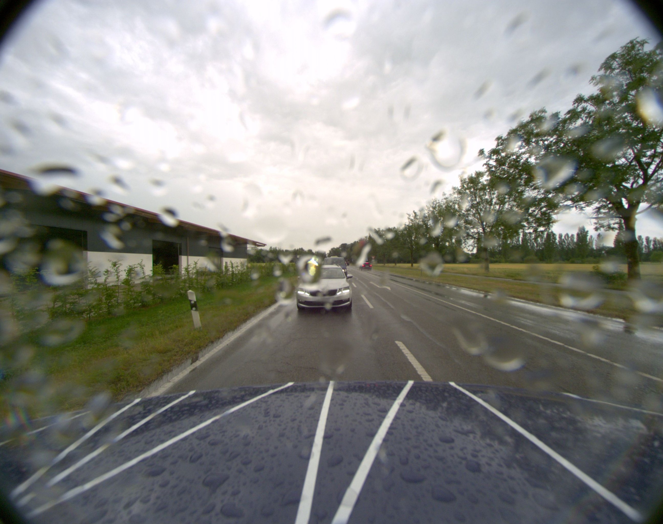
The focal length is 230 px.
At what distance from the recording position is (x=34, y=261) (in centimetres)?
3125

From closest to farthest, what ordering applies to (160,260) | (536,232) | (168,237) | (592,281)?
(592,281), (536,232), (168,237), (160,260)

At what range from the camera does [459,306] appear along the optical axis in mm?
8340

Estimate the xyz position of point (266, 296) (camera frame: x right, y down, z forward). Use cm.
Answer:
(-316, 149, 1102)

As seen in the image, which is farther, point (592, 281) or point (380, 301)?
point (592, 281)

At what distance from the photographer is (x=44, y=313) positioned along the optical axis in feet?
20.0

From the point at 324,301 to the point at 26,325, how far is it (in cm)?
718

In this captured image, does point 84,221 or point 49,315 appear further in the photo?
point 84,221

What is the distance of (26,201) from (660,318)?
117 feet

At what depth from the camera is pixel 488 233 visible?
26.8 meters

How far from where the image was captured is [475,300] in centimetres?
971

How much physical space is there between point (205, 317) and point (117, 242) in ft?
86.5

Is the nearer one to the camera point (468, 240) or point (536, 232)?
point (536, 232)

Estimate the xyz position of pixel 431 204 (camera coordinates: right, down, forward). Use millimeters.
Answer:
(17760, -10832, 41992)

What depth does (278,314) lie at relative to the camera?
7597 millimetres

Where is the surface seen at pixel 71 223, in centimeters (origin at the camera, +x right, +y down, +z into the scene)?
(-2364, -371, 2105)

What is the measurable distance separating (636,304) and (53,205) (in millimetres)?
37381

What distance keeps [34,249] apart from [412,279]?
54.8 m

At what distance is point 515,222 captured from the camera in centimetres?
1931

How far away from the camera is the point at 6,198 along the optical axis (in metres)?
16.8

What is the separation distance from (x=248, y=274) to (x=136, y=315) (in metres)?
12.1

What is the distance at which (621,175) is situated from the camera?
10.1 m

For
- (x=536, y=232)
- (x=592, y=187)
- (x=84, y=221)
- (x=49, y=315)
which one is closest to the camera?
(x=49, y=315)
